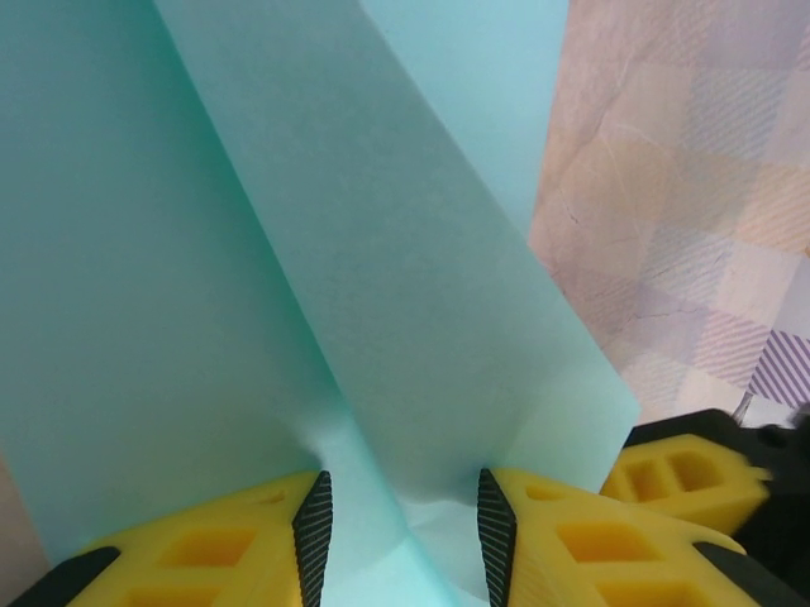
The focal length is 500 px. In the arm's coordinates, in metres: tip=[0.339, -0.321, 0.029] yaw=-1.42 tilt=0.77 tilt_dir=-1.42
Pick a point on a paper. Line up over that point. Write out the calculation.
Paper: at (167, 373)
Going straight down, the gripper lands at: (398, 490)
Offset right in the picture ≈ -0.031 m
Offset up in the picture ≈ 0.036 m
Picture right, in the arm's axes = (cos(yaw), sin(yaw)) = (cos(-1.42), sin(-1.42)) = (0.150, -0.989)
Picture up, in the arm's axes = (-sin(yaw), cos(yaw)) = (0.989, 0.150)
Move = offset right × picture right + offset up × picture up = -0.031 × (0.150, -0.989) + 0.036 × (0.989, 0.150) = (0.031, 0.036) m
New position = tip + move = (0.339, -0.321) + (0.031, 0.036) = (0.370, -0.285) m
Length of the move = √(0.031² + 0.036²) = 0.048 m
Already lined up (within 0.02 m)? 0.048 ≥ 0.02, so no
